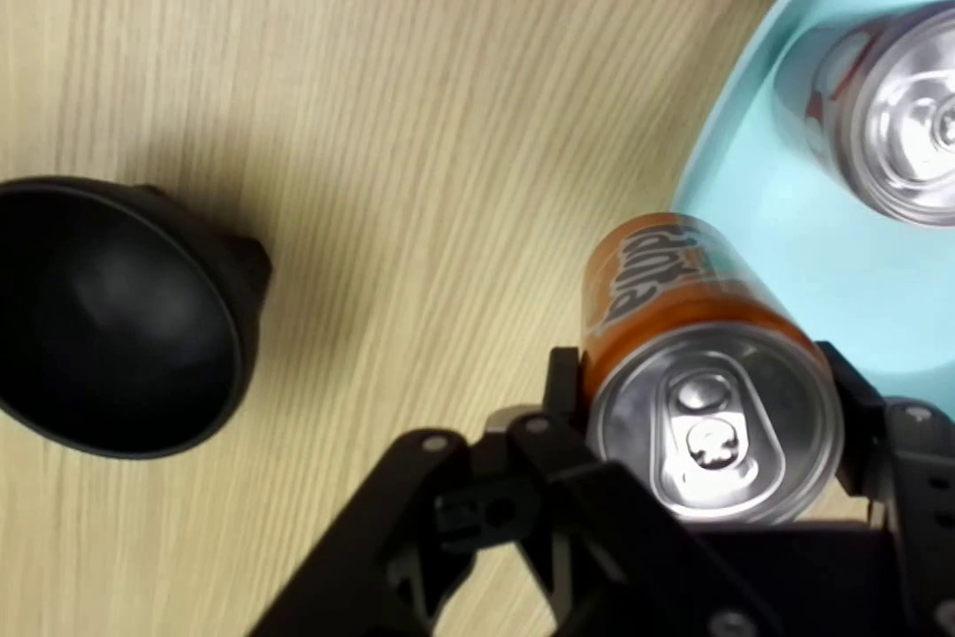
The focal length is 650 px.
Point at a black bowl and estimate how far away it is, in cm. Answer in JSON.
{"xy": [116, 319], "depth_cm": 31.1}
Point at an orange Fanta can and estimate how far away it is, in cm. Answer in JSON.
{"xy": [659, 274], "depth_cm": 15.7}
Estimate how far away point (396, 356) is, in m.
0.331
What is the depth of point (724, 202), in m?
0.285
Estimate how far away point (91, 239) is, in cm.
29.0
